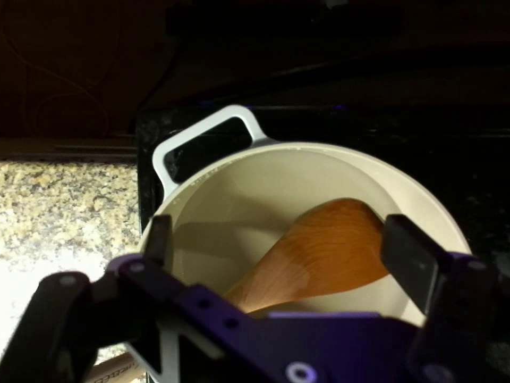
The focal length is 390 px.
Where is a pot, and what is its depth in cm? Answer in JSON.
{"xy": [234, 208], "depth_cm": 37.2}
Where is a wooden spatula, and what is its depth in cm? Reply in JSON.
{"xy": [322, 261], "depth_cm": 35.0}
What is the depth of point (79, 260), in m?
0.487
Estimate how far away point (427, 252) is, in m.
0.129
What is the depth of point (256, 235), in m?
0.379
